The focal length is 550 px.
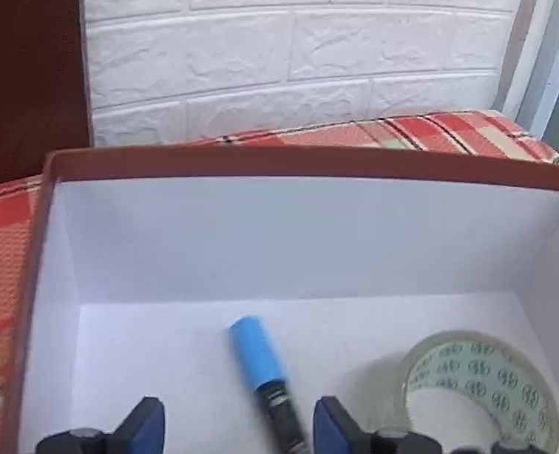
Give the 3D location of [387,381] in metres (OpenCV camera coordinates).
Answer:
(0.056, 0.078, 0.271)

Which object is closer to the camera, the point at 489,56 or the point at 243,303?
the point at 243,303

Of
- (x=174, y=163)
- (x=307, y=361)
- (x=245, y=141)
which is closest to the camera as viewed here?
(x=174, y=163)

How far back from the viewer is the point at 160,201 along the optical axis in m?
0.246

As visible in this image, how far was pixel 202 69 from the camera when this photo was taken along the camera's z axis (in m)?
0.442

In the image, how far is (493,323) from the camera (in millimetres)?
310

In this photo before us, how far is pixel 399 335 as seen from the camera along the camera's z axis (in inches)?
11.56

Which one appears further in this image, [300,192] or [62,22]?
[62,22]

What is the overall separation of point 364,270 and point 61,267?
0.157 meters

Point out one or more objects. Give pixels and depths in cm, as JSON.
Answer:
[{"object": "blue cap", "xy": [259, 358], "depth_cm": 25.6}]

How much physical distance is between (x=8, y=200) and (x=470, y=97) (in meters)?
0.519

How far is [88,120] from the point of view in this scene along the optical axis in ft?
1.279

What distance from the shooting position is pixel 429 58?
0.557 metres

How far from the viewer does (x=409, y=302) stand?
0.310 meters

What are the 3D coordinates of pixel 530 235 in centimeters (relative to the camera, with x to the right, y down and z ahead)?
(14.8, 0.3, 30.0)

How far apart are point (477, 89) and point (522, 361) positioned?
18.12 inches

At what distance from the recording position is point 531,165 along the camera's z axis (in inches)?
10.74

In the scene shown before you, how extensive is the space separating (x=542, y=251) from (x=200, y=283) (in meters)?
0.204
